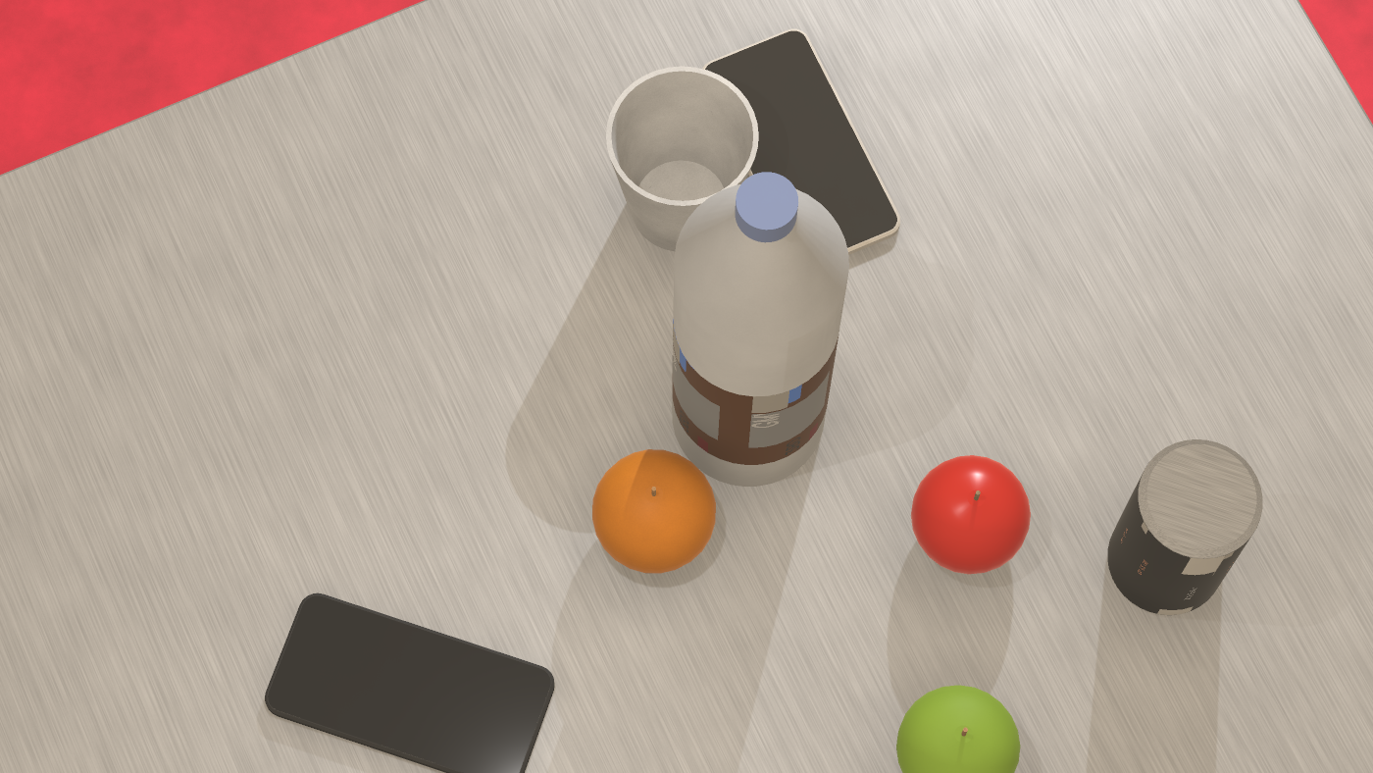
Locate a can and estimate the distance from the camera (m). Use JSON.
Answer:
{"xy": [1184, 527], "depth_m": 1.560}

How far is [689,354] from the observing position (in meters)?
1.540

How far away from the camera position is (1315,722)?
5.416 ft

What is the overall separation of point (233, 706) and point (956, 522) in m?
0.413

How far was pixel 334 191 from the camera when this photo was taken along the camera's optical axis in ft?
5.750

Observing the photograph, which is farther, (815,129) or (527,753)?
(815,129)

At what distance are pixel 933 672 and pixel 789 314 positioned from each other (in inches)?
11.36

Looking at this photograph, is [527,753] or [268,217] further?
[268,217]

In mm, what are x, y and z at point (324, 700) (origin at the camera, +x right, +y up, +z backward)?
(-200, -174, -1641)

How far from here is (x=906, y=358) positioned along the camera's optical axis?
67.75 inches

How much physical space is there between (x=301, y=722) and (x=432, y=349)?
0.760ft

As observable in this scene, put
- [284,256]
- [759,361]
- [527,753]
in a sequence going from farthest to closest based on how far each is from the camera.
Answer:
[284,256]
[527,753]
[759,361]

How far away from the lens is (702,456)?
5.483 feet

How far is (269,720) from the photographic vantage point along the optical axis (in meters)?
1.646

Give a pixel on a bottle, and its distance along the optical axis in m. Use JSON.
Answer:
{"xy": [755, 330], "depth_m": 1.468}

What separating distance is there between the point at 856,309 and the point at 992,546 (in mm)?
180

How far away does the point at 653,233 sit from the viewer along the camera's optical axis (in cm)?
171.8

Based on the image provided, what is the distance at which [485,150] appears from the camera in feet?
5.782

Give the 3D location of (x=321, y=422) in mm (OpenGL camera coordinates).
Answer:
(-210, -21, -1704)
